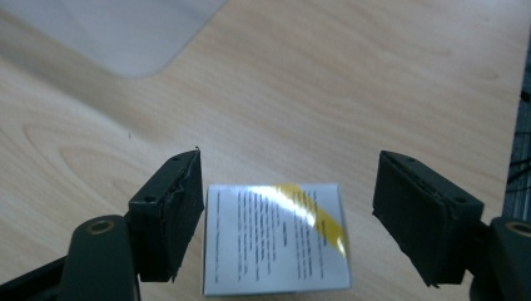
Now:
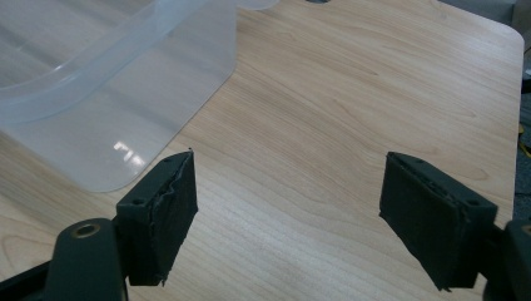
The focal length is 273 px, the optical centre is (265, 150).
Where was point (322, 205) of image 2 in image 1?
[340, 98]
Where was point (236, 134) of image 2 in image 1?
[250, 32]
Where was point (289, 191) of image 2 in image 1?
[308, 85]
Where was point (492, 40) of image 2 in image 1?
out of view
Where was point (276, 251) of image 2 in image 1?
[298, 138]
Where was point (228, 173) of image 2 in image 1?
[246, 69]
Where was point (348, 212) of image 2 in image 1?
[365, 105]
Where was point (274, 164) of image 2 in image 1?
[292, 61]
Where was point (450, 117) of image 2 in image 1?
[465, 20]
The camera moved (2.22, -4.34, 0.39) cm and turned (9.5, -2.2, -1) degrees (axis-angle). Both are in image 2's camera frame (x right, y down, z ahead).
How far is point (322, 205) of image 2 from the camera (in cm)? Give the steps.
In image 1: (340, 98)
Lens distortion: small
With the camera's turn undone = (340, 98) rotated by (-9.5, 2.2, 1) degrees = (351, 145)
Shift in y = 145 - 205 = -60 px
Pixels from centre = 145 - 150 = -5 px
Depth = (focal length · move down - pixels from centre · move ahead) / shift = (273 · (-4.34) - (-5) · 0.39) / (-60) = (-1184.82 - (-1.95)) / (-60) = -1182.87 / (-60) = 19.7 cm
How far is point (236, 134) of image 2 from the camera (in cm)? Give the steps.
In image 1: (250, 32)
Lens distortion: small
With the camera's turn undone = (250, 32) rotated by (-9.5, 2.2, 1) degrees = (263, 83)
Shift in y = 83 - 134 = -51 px
Pixels from centre = 83 - 150 = -67 px
Depth = (focal length · move down - pixels from centre · move ahead) / shift = (273 · (-4.34) - (-67) · 0.39) / (-51) = (-1184.82 - (-26.13)) / (-51) = -1158.69 / (-51) = 22.7 cm
